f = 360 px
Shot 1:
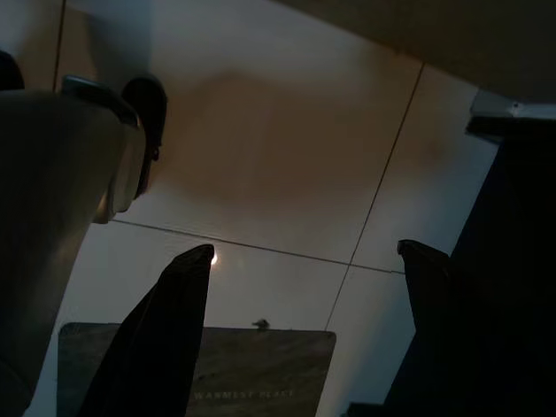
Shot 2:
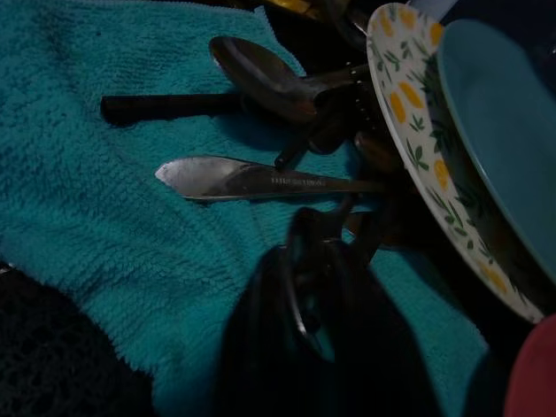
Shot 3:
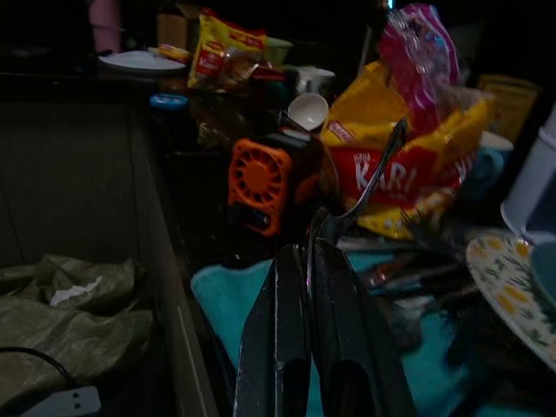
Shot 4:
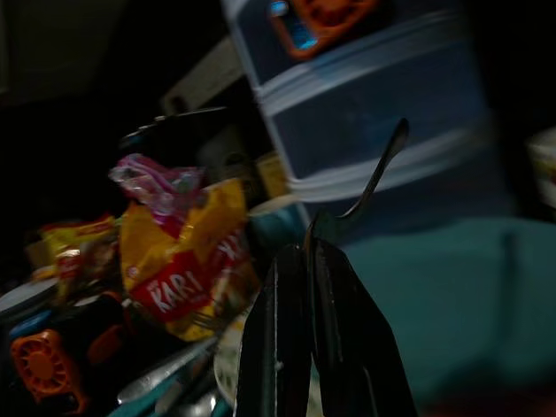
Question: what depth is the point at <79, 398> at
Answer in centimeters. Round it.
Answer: 34 cm

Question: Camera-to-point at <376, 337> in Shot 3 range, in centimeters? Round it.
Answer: 7 cm

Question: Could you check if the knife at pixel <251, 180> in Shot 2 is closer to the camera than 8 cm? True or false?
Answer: false

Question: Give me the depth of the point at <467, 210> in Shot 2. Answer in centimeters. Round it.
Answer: 16 cm

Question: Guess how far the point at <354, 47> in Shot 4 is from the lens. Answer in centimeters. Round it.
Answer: 34 cm

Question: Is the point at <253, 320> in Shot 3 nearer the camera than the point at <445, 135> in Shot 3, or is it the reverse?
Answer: the point at <253, 320> in Shot 3

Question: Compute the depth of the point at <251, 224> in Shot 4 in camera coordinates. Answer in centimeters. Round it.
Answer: 47 cm

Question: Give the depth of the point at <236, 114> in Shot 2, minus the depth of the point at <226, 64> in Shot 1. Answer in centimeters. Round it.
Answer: -41 cm

